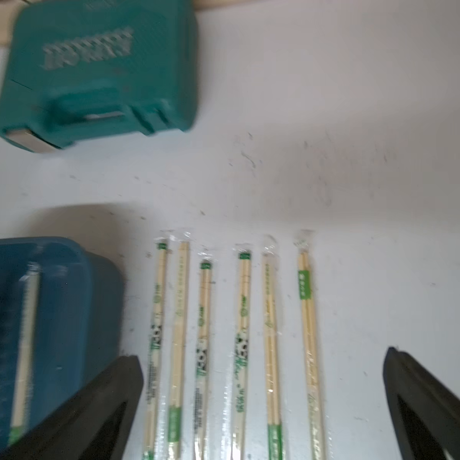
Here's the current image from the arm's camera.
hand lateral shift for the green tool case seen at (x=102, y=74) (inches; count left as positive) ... +7.2
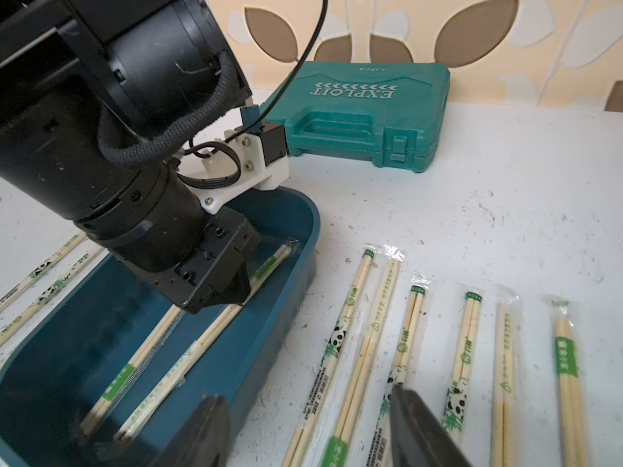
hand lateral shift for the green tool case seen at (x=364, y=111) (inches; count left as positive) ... -2.9
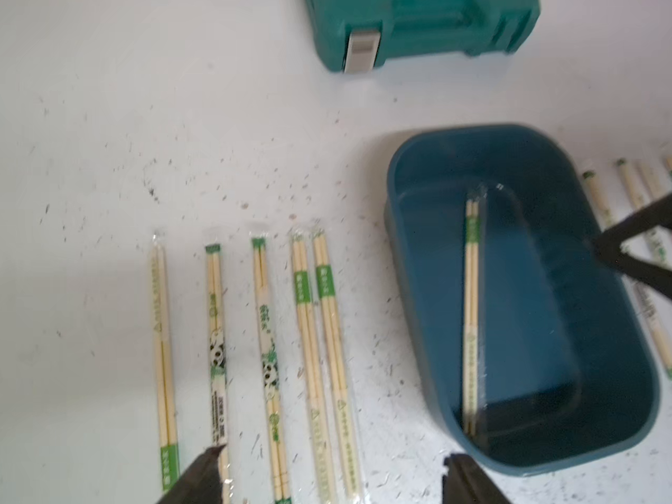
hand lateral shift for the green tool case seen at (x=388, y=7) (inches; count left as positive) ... -2.0
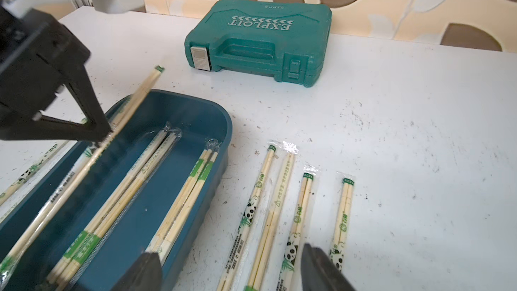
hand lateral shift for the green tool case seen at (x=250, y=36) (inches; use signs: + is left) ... -1.5
